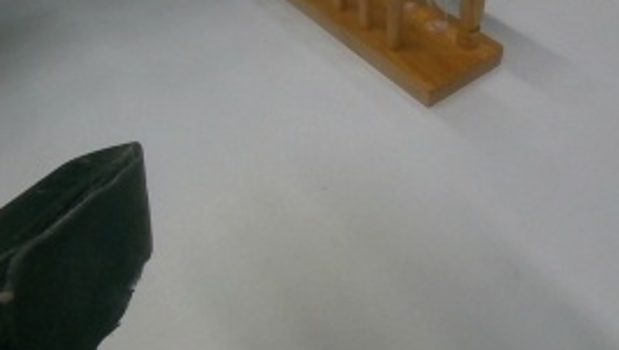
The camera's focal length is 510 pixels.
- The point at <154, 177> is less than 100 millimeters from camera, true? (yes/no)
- no
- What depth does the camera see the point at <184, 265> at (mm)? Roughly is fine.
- 251 millimeters
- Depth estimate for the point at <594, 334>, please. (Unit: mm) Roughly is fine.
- 211 millimeters
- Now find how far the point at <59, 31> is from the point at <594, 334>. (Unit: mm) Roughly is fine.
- 400 millimeters
